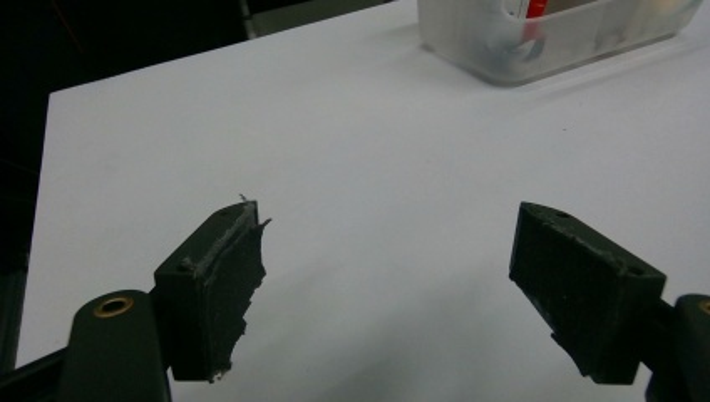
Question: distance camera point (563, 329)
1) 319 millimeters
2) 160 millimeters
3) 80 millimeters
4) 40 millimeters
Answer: 3) 80 millimeters

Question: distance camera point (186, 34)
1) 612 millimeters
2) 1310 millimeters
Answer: 2) 1310 millimeters

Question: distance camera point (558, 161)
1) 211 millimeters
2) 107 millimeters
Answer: 1) 211 millimeters

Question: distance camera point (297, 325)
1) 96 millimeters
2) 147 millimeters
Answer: 2) 147 millimeters

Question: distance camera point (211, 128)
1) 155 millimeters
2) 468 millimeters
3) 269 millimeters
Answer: 3) 269 millimeters

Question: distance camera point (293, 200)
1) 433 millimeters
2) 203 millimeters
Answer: 2) 203 millimeters

